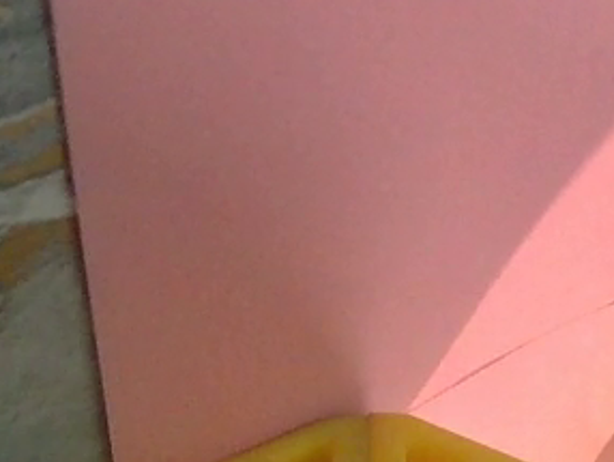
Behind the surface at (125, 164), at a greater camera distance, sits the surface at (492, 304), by 3.9 centimeters.
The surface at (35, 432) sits 6.8 centimeters from the camera.
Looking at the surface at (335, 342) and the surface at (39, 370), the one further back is the surface at (335, 342).
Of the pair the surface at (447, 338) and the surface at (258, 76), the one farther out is the surface at (447, 338).
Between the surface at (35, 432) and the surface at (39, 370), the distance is 0.5 centimeters.
